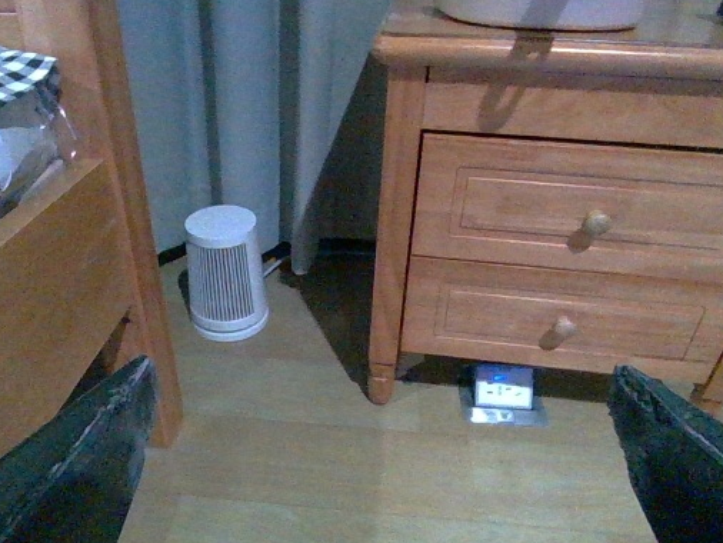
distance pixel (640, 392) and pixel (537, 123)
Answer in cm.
52 cm
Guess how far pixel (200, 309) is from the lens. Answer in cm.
92 cm
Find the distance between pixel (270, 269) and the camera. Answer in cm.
109 cm
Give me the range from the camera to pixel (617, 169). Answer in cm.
60 cm
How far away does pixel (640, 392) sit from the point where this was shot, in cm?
10 cm
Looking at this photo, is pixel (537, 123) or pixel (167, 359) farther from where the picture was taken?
pixel (167, 359)
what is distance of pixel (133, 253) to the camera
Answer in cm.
58 cm
